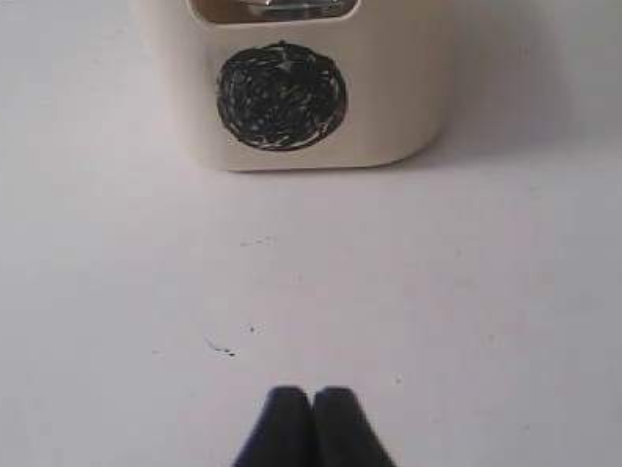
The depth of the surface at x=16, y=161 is 474mm.
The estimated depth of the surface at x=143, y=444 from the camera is 297mm.
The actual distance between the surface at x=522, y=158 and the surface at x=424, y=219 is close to 73mm.
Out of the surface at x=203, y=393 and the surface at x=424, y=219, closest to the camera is the surface at x=203, y=393.
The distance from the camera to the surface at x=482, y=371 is 307mm.
